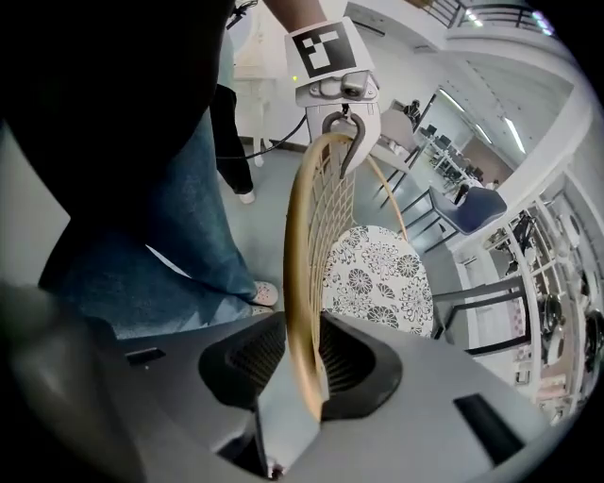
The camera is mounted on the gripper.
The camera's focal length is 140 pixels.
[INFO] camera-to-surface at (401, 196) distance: 1.47 m
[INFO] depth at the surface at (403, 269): 0.39 m
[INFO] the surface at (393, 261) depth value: 0.39 m
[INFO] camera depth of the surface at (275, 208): 1.06 m
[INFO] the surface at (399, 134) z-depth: 0.96 m
